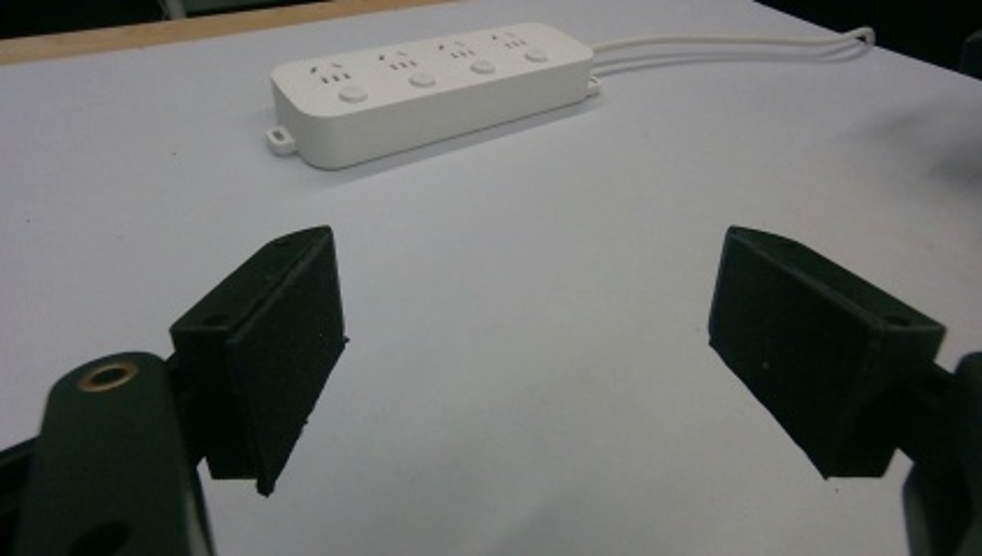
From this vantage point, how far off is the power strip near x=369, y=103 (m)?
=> Approximately 0.260 m.
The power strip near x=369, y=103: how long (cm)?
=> Probably 19.9 cm.
